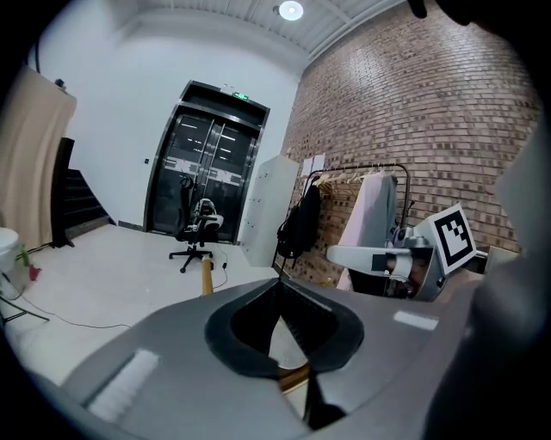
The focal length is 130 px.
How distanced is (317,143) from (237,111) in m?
1.90

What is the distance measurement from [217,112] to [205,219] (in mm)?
2238

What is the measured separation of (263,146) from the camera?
257.9 cm

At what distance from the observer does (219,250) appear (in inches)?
85.51

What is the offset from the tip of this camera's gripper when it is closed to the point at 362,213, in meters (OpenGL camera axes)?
(0.461, 0.071, -0.523)

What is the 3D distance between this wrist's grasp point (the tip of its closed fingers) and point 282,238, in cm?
132.1

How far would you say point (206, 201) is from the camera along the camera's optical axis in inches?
67.30

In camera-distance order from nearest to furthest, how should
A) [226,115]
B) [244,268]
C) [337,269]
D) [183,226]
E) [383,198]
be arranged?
1. [383,198]
2. [337,269]
3. [183,226]
4. [244,268]
5. [226,115]

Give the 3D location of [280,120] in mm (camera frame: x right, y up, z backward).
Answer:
(108, 2245, -2631)

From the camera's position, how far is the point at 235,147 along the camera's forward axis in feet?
8.10

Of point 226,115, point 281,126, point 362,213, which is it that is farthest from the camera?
point 281,126

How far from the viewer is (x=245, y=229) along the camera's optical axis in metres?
2.43

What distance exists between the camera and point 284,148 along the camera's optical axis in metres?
2.64

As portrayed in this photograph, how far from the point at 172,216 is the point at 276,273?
2.18 meters

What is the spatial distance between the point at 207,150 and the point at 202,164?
11.65 inches

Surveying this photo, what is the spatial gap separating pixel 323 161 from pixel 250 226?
1.55 meters

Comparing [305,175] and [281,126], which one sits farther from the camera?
[281,126]

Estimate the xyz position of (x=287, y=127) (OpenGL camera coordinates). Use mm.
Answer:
(273, 2123, -2732)

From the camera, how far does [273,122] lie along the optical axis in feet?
8.42

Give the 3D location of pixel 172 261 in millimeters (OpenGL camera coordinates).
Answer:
(-1344, -588, -1395)

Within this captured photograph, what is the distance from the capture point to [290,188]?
6.634ft

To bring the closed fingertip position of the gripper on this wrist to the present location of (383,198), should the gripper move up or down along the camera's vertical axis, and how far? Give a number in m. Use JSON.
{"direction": "up", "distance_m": 0.145}

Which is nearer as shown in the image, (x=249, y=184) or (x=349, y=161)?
(x=349, y=161)

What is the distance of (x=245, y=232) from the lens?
2.40 meters

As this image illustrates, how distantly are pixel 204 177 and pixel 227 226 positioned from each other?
109.8cm

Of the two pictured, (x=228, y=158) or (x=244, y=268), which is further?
(x=228, y=158)

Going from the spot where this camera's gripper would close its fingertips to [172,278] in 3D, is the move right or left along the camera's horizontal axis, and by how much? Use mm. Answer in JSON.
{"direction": "left", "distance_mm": 1131}
